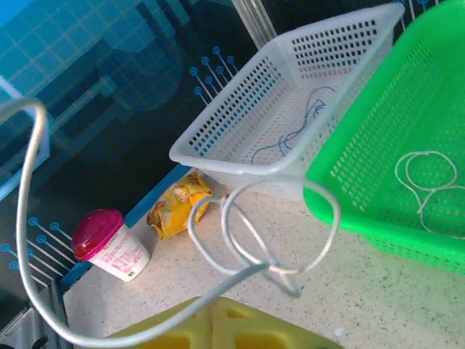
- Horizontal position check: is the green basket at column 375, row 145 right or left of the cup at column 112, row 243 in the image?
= right
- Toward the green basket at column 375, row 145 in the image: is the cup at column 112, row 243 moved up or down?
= up
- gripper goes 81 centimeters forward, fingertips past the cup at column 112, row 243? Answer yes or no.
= Yes.
